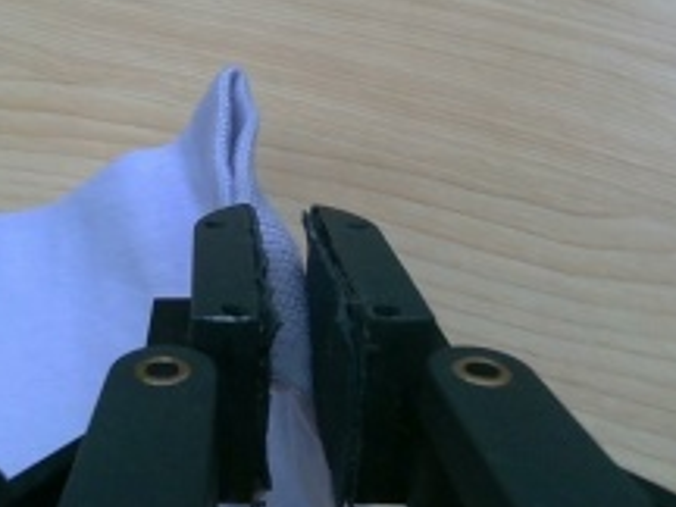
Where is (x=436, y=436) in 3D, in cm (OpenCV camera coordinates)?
(0.9, 1.8, 7.0)

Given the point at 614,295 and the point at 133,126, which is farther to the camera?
the point at 133,126

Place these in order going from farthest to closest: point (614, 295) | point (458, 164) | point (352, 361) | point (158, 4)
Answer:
point (158, 4)
point (458, 164)
point (614, 295)
point (352, 361)

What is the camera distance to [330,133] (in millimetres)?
196

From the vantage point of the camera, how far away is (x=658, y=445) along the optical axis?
151 mm

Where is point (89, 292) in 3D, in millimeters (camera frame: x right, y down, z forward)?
(-60, 10, 157)

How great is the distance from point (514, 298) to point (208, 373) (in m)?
0.114

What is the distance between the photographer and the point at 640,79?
21.2cm

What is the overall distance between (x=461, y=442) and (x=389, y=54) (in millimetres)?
171

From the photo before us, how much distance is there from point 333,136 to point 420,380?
13.0 cm

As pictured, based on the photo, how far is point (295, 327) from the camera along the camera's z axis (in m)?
0.098

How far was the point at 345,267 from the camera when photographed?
87 mm

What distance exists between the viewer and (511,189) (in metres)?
0.188

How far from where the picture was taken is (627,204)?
0.186m

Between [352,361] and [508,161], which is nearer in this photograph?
[352,361]

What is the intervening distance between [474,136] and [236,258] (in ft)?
0.417

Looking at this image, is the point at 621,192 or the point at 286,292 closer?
the point at 286,292

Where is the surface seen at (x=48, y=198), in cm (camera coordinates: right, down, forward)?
(-8.1, -1.5, 17.9)

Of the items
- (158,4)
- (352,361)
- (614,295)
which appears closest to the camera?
(352,361)

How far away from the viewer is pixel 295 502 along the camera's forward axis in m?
0.118

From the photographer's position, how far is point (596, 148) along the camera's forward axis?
196 mm

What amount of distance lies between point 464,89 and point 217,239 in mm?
138
